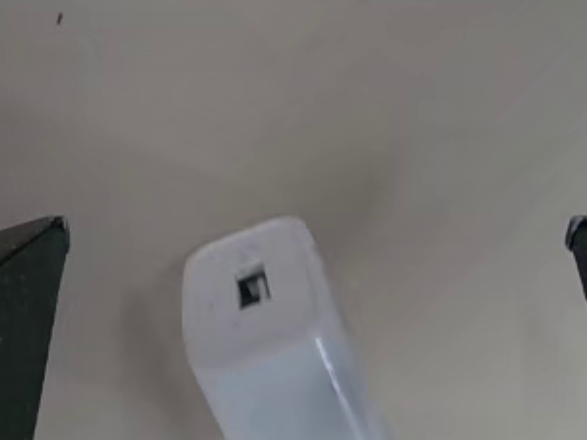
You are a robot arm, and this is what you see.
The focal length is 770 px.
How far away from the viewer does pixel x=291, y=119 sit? 120 mm.
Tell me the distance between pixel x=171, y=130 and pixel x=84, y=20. 21 mm.
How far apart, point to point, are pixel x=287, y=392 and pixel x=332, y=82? 48 mm.
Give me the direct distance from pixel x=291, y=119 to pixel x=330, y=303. 31 mm.
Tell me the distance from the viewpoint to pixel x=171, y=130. 118 mm.
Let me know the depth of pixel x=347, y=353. 105 mm.
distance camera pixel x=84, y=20 110 mm.
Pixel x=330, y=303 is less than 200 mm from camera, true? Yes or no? Yes.
